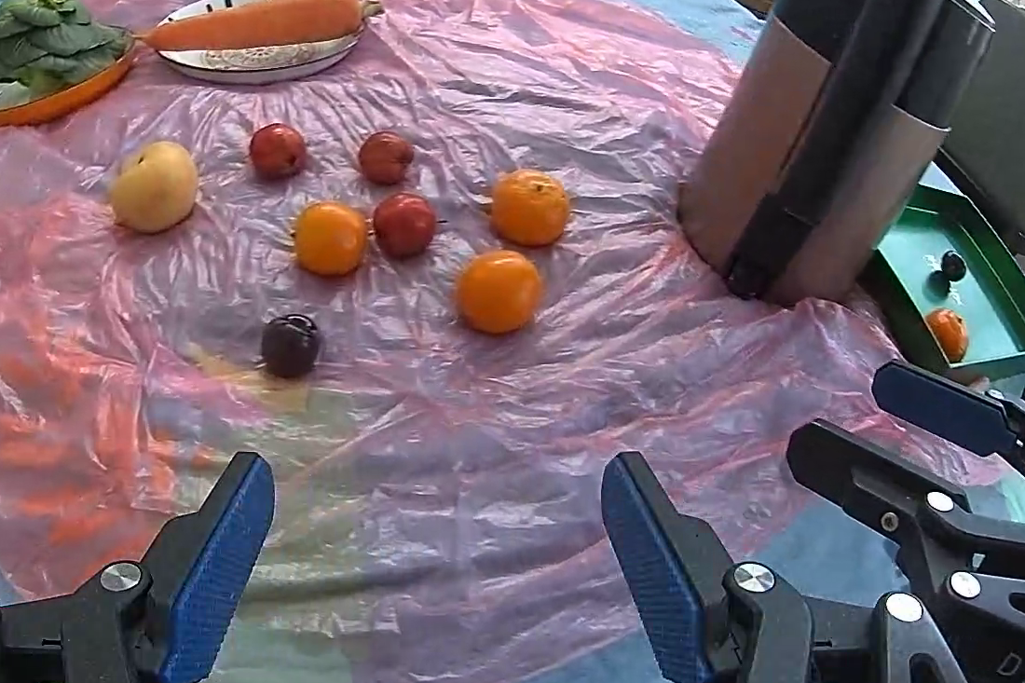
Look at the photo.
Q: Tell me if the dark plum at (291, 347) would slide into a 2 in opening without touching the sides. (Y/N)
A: Y
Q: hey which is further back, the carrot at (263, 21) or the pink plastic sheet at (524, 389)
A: the carrot
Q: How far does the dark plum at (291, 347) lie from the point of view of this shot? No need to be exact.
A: ~9 in
